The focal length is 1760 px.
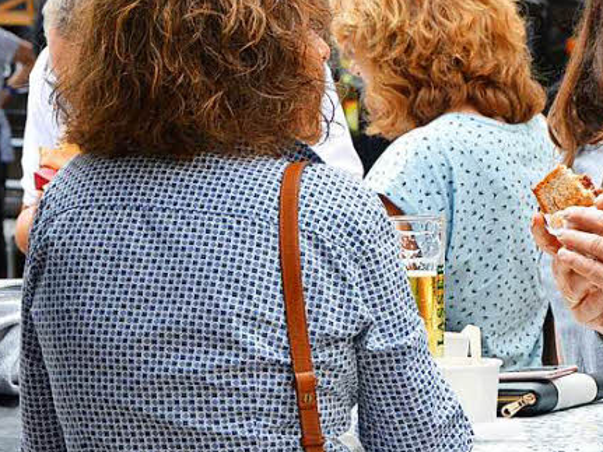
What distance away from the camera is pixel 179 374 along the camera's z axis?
206 centimetres

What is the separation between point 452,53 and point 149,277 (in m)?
1.33

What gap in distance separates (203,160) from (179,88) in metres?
0.09

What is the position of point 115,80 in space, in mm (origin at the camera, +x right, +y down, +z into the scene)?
(-227, -178, 2145)

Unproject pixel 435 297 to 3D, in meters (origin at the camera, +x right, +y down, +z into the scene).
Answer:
(0.19, 0.10, 2.57)

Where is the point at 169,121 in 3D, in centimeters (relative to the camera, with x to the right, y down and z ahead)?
(-16, -13, 211)

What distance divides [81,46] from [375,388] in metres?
0.56

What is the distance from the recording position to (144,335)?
208cm

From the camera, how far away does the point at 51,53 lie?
4.72 metres

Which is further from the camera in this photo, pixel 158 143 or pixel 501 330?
pixel 501 330

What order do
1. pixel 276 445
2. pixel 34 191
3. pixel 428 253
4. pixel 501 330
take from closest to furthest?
pixel 276 445, pixel 428 253, pixel 501 330, pixel 34 191

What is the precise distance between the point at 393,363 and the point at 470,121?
3.96 ft

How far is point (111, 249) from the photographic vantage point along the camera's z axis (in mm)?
2112

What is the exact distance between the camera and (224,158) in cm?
212

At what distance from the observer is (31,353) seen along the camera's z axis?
2.29 metres

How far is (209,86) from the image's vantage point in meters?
2.10

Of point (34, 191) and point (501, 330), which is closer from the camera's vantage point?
point (501, 330)

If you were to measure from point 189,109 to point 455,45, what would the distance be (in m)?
1.26

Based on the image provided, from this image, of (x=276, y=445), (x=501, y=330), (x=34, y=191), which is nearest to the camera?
(x=276, y=445)

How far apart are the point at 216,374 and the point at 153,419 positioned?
10cm

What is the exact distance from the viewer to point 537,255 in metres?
3.26

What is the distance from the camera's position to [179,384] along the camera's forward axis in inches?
81.2

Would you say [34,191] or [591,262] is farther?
[34,191]
